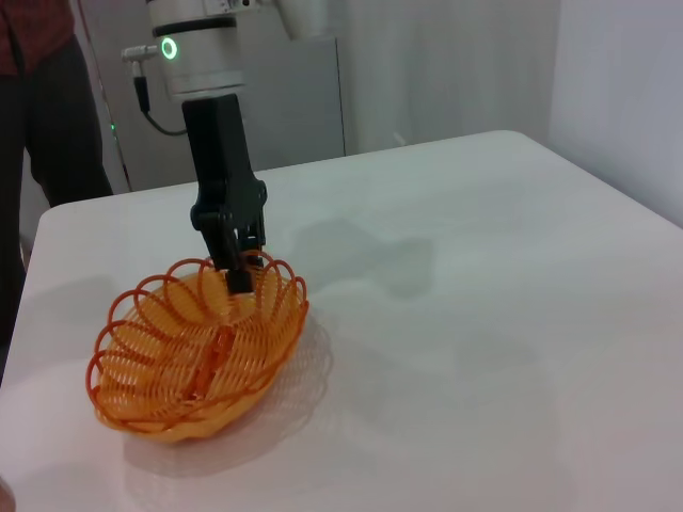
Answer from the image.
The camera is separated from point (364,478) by 0.40 m.
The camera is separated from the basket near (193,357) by 0.46 m.
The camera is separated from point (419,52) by 1.39 m.
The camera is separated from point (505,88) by 1.08 m.
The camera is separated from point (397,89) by 1.57 m.
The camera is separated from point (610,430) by 0.42 m.
